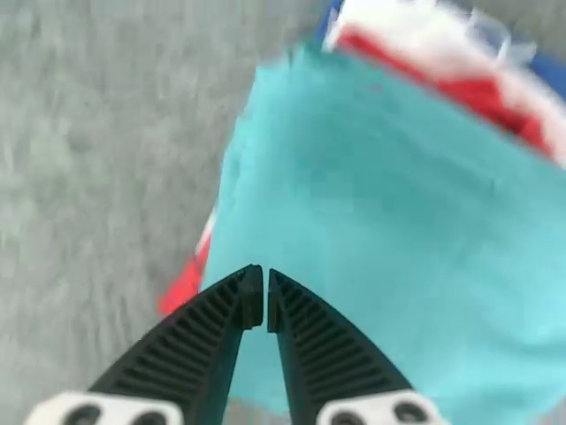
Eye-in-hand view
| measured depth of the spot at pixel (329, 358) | 9.2 cm |
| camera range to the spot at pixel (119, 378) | 8.2 cm |
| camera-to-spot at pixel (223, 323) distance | 10.3 cm |
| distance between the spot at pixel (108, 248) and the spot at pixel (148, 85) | 8.4 cm |
